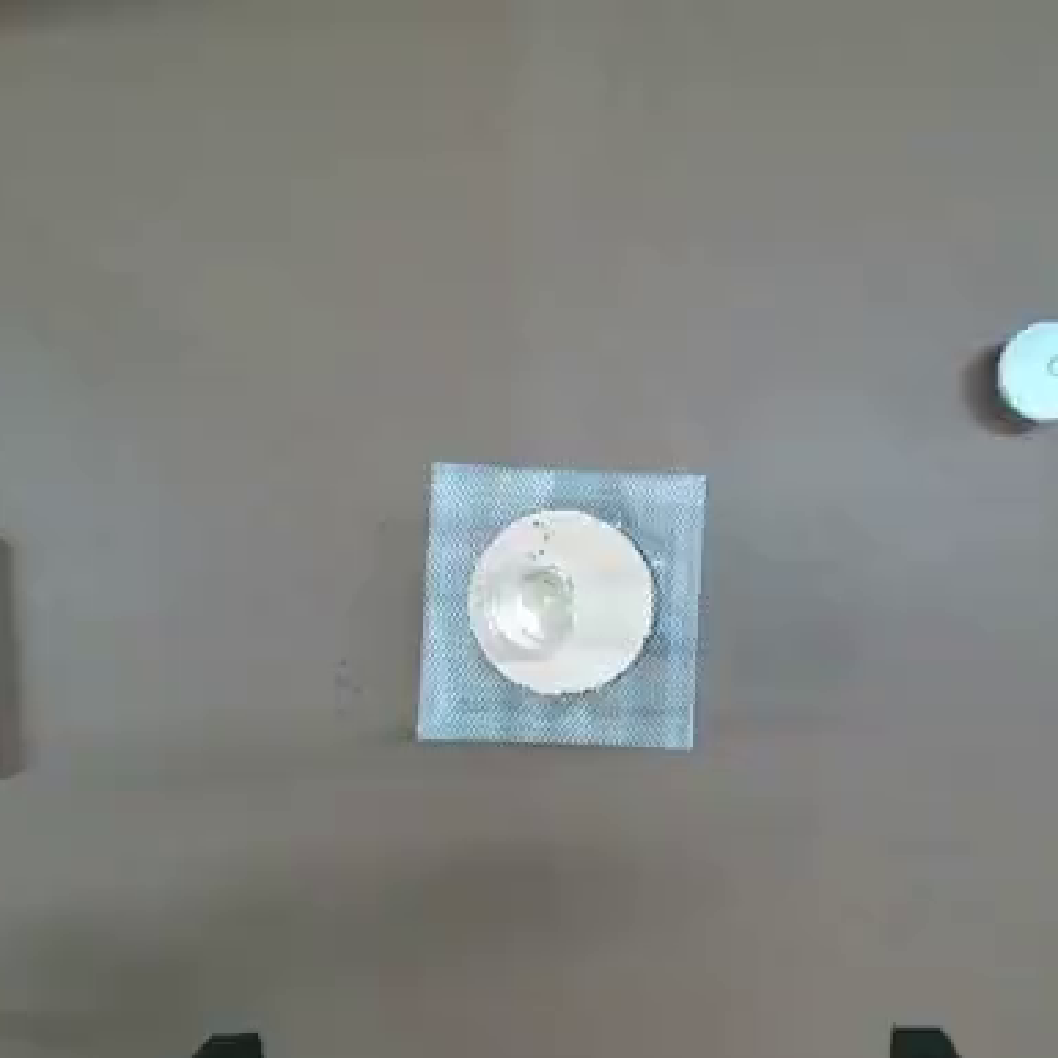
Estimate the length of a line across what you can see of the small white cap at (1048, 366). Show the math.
Physical size ≈ 5.2 cm
Opposite edges: (1048, 322), (1048, 421)
Size in the image = 421 − 322 = 99 px
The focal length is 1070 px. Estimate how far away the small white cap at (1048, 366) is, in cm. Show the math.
Depth = focal length × physical size ÷ size in the image = 1070 × 5.2 ÷ 99 = 56.2 cm
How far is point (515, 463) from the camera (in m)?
0.601
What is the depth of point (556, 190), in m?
0.591
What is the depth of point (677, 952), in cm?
61.5
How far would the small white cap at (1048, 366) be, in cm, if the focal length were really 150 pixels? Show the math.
Depth = focal length × physical size ÷ size in the image = 150 × 5.2 ÷ 99 = 7.9 cm
